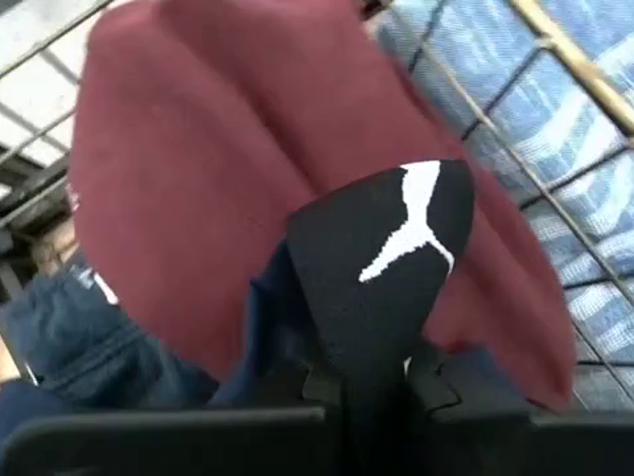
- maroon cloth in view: yes
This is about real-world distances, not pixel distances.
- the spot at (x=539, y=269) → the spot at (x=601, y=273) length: 0.041 m
